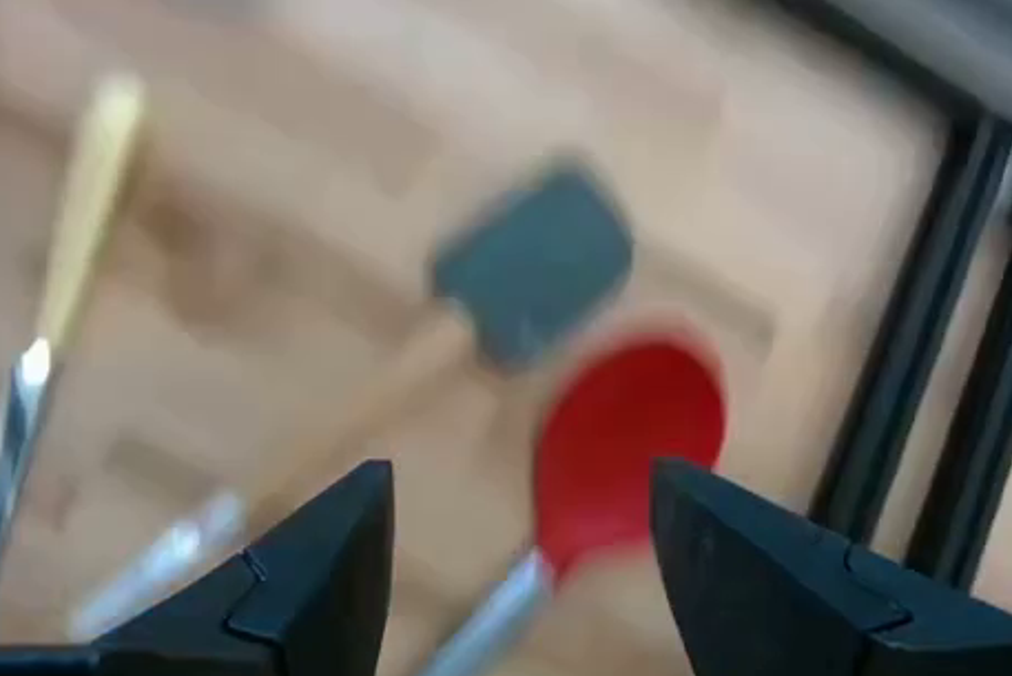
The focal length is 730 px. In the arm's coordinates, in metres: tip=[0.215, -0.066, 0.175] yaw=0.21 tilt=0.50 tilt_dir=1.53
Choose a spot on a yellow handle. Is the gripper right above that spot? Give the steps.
Yellow handle: at (105, 142)
Going straight down, the gripper lands at: (432, 474)
Gap right in the image ≈ -0.130 m
Gap up in the image ≈ 0.128 m
Image right, in the arm's axes = (cos(yaw), sin(yaw)) = (cos(0.21), sin(0.21)) = (0.978, 0.208)
Image up, in the arm's axes = (-sin(yaw), cos(yaw)) = (-0.208, 0.978)
Move = gap right × image right + gap up × image up = -0.130 × (0.978, 0.208) + 0.128 × (-0.208, 0.978) = (-0.154, 0.098) m
Target = tip + move = (0.215, -0.066) + (-0.154, 0.098) = (0.061, 0.032) m
Length of the move = √((-0.154)² + 0.098²) = 0.183 m
Lined up (within 0.02 m)? 0.183 ≥ 0.02, so no
